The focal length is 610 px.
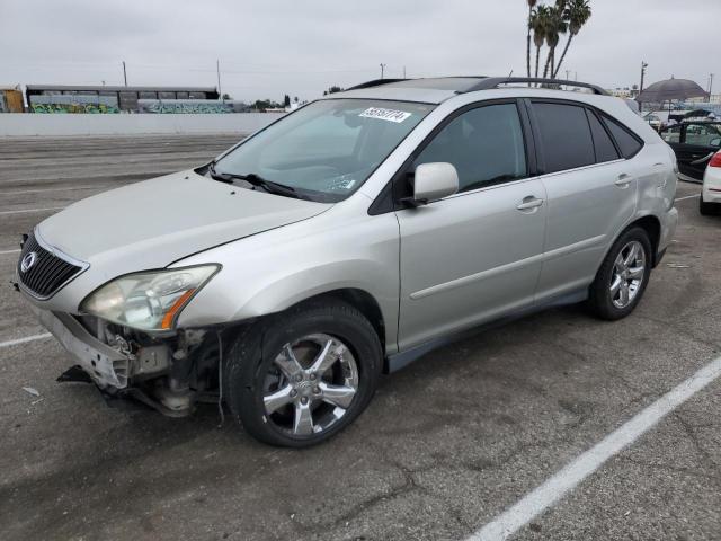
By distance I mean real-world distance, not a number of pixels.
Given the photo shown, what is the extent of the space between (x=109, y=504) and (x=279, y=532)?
2.55 ft

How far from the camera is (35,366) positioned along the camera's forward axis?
388 centimetres

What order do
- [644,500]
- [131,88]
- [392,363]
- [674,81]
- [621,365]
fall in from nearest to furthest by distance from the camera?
1. [644,500]
2. [392,363]
3. [621,365]
4. [131,88]
5. [674,81]

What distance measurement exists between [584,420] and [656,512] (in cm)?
75

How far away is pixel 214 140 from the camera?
30594 millimetres

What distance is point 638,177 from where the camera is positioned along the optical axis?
174 inches

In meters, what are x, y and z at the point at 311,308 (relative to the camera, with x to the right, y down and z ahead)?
(-0.23, 0.17, 2.81)

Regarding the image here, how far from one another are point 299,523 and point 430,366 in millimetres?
1656

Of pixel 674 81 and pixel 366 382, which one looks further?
pixel 674 81

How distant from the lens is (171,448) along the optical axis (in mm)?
3047

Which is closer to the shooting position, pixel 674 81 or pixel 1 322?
pixel 1 322

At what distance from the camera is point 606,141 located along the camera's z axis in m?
4.36

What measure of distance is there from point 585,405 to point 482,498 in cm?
112

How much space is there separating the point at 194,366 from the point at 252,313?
415 mm

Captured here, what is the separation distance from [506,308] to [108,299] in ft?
7.62

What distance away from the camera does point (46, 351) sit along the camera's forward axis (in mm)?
4105

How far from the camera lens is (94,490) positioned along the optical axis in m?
2.73

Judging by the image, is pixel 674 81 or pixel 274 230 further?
pixel 674 81

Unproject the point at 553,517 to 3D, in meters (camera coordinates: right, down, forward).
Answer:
(0.81, 1.04, 2.55)

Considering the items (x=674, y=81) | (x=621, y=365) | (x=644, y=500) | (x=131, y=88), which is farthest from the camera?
(x=674, y=81)

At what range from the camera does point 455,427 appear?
127 inches

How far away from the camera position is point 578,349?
13.8ft

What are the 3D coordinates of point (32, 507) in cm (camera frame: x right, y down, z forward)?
(-141, 102, 262)
